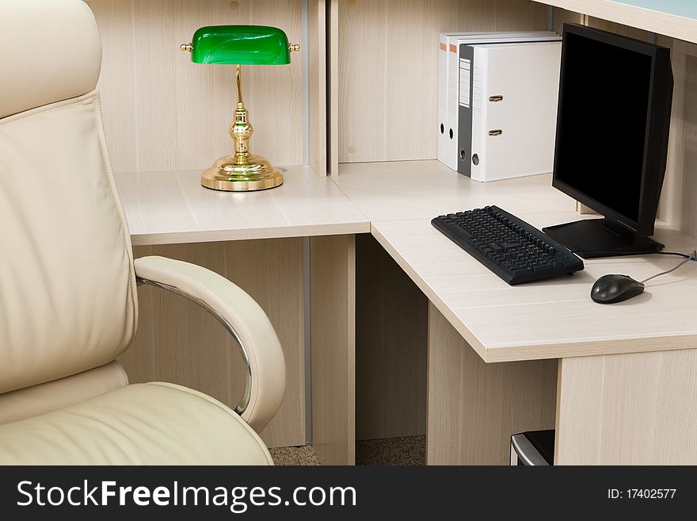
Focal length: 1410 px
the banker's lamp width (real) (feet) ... 0.7
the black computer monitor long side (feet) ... 1.4
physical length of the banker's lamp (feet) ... 1.2
